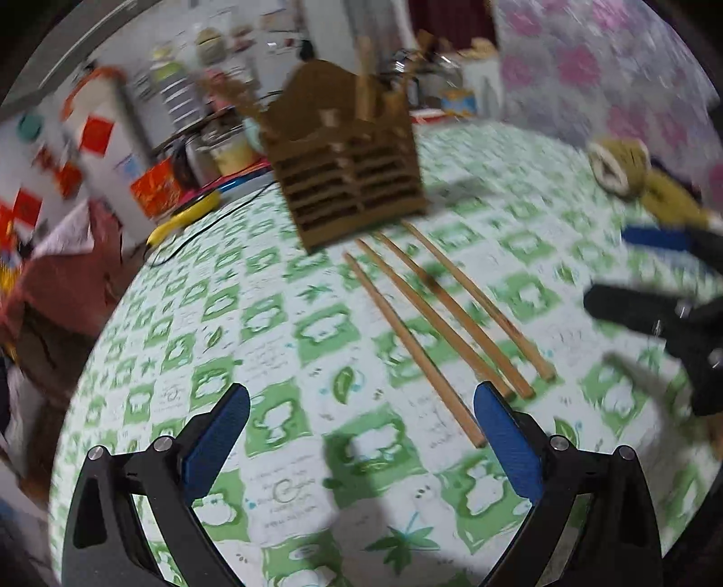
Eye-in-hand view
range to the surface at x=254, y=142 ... 761 millimeters
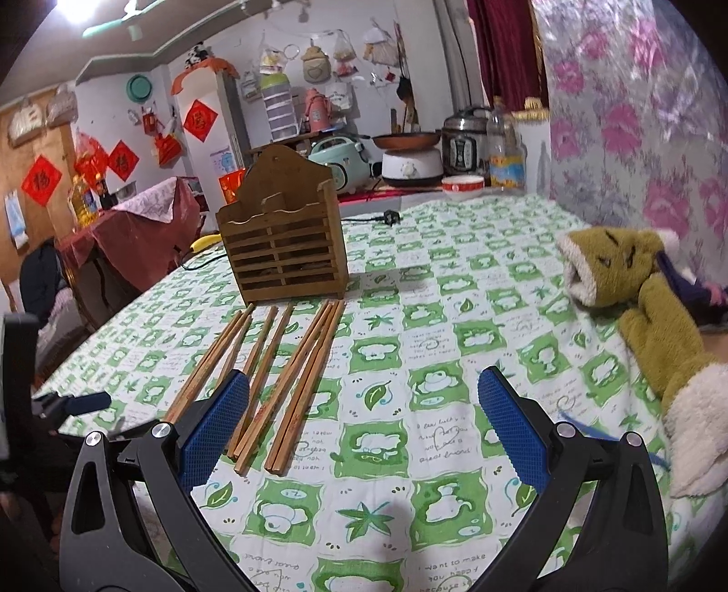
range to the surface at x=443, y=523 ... 105 millimeters
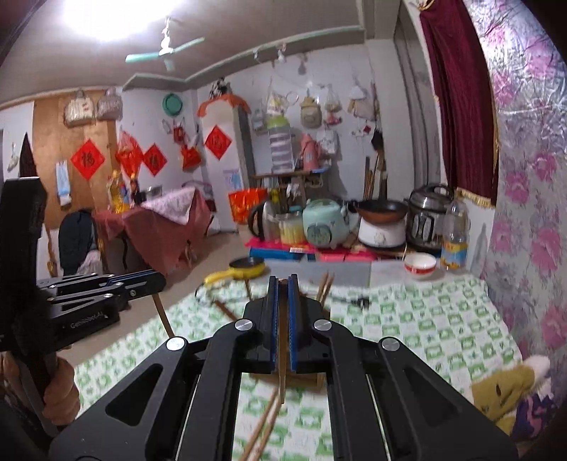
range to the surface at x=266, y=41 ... 1684 millimeters
